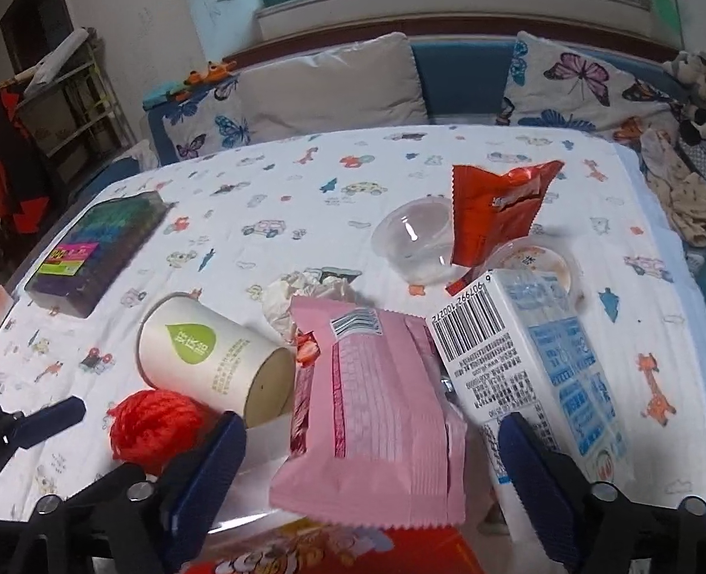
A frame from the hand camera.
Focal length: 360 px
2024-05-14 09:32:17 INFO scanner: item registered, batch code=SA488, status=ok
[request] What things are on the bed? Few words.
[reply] Paper cup, yarn, wrappers, carton, clear plastic cup, crumpled tissue, pillows
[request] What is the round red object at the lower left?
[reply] It is a ball of red yarn.
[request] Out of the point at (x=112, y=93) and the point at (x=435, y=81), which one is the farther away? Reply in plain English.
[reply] Probably the point at (x=112, y=93).
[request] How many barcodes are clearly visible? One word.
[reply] Two
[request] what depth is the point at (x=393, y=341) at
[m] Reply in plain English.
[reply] I'd say 0.146 metres.
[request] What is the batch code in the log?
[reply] The batch code is SA488.
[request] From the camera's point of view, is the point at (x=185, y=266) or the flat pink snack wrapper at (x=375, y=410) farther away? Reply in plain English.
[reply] The farther one is the point at (x=185, y=266).
